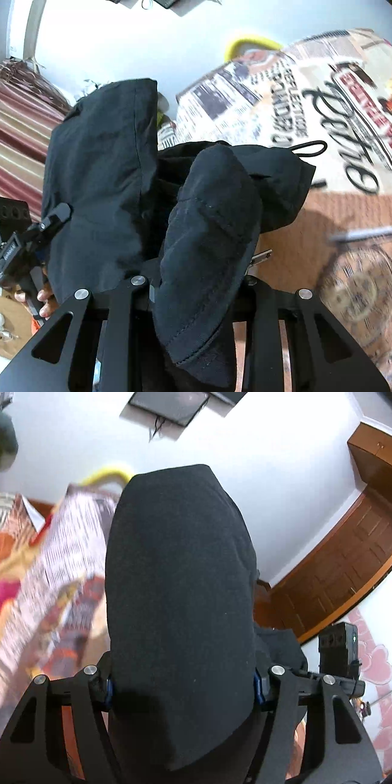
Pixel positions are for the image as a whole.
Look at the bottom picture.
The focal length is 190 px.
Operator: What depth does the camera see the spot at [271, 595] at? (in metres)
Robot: Depth: 2.261 m.
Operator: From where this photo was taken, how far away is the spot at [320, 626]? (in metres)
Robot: About 1.110 m.
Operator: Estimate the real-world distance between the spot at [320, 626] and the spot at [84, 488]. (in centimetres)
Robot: Just about 154.2 cm.
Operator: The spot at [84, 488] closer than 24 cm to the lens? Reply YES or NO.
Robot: NO
